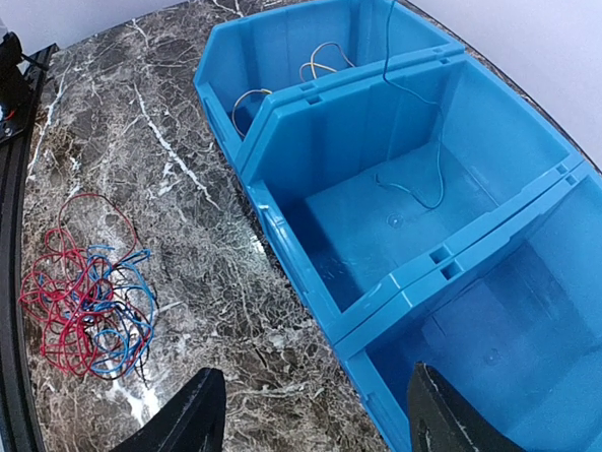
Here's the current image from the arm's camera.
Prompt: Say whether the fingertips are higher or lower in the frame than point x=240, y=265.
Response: In the frame, the fingertips appear lower than point x=240, y=265.

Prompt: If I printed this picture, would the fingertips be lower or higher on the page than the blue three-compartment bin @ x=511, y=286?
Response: The fingertips are lower in the picture.

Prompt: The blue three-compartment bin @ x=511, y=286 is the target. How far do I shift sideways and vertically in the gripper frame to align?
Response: Move the gripper 179 mm right and 98 mm down.

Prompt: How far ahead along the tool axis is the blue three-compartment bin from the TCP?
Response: Roughly 161 mm ahead of the tips.

